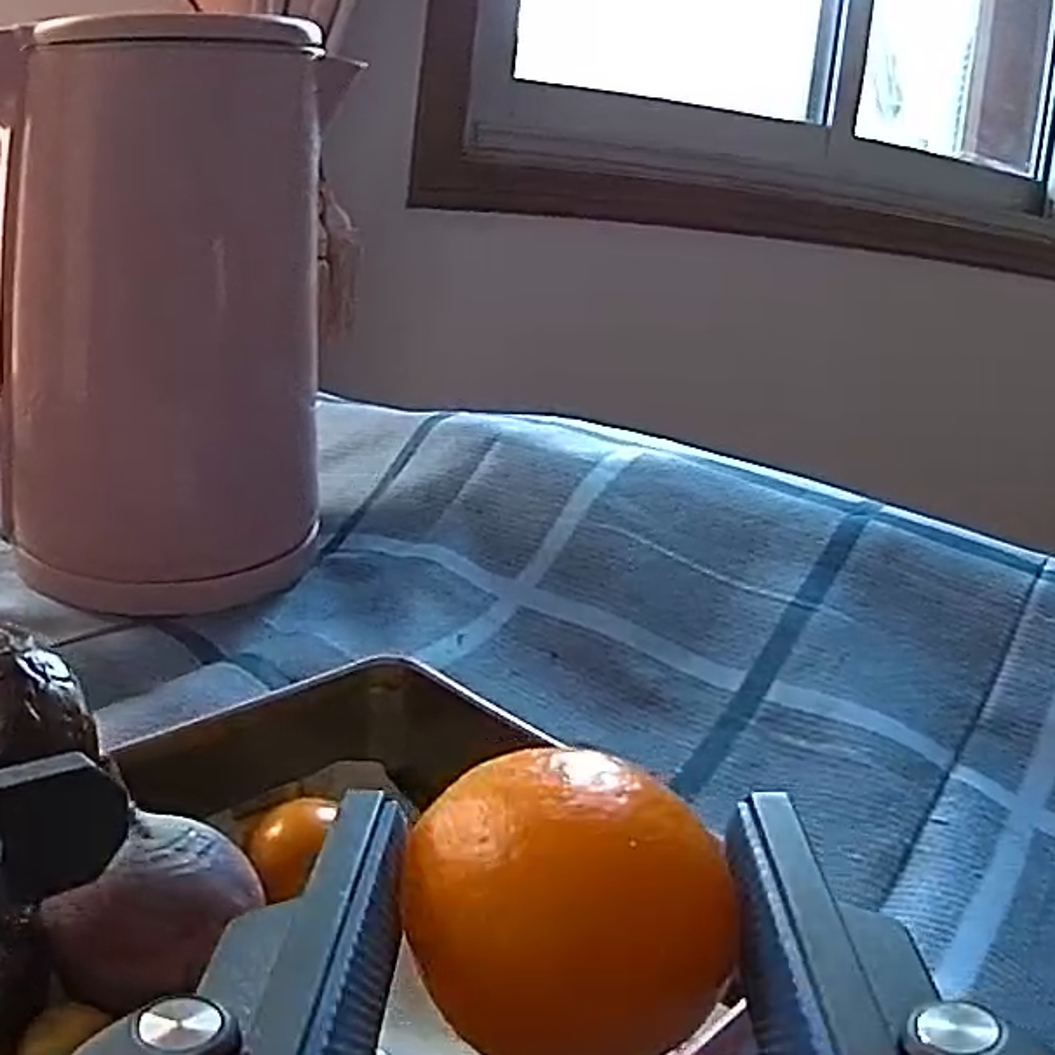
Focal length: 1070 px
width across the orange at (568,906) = 3.4 centimetres
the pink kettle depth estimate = 38.0 centimetres
